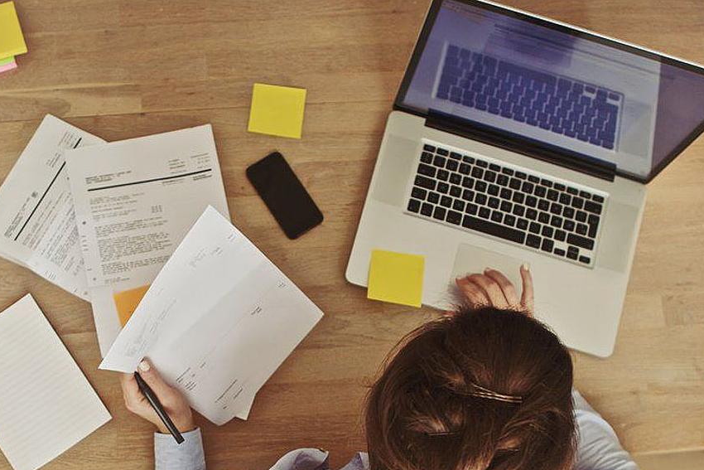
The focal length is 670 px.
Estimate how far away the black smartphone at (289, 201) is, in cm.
102.3
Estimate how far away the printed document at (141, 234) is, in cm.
99.9
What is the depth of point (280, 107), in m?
1.045
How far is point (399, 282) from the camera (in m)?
0.998
